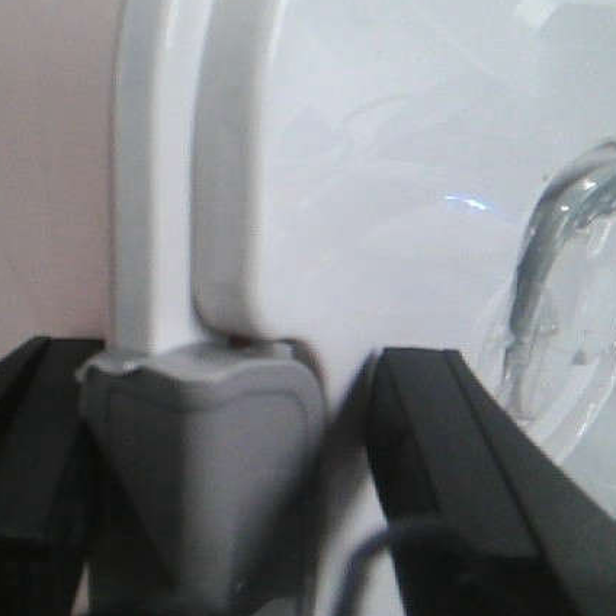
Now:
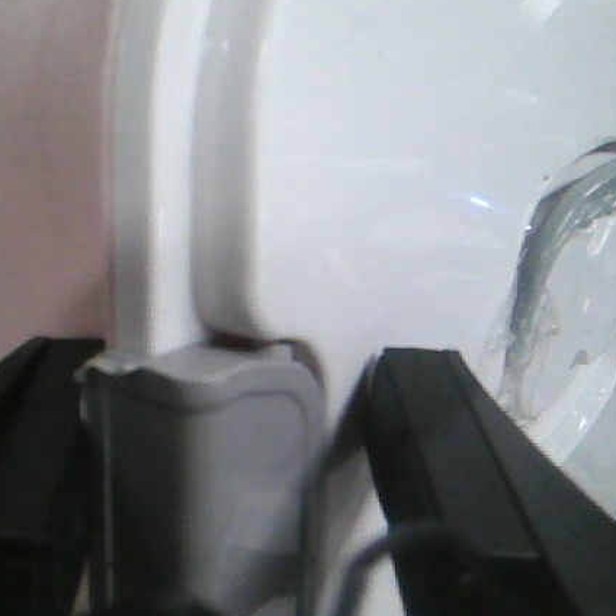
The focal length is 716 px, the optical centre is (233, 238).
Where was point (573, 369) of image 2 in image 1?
[571, 370]
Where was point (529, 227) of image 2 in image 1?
[528, 227]
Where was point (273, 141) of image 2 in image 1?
[275, 136]
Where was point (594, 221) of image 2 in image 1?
[593, 222]
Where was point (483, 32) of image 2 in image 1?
[483, 29]
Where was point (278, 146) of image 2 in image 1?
[280, 140]
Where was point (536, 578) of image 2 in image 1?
on the gripper
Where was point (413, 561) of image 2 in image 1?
on the gripper
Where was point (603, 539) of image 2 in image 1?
on the gripper
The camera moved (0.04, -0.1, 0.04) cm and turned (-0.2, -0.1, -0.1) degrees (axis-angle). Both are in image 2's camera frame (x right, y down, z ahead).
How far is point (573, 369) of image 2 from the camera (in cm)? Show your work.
Same point in image 1: (571, 370)
Lens distortion: small
With the camera's turn undone = (571, 370) rotated by (0.2, 0.1, 0.1) degrees = (572, 368)
Shift in x = 572 - 573 = -1 px, too small to triangulate
Depth by eye ~ 20.2 cm
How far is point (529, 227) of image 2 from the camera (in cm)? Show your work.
Same point in image 1: (528, 227)
Lens distortion: small
With the camera's turn undone = (528, 227) rotated by (0.2, 0.1, 0.1) degrees = (530, 225)
Shift in y = 225 - 227 = -2 px, too small to triangulate
Depth by eye ~ 15.1 cm
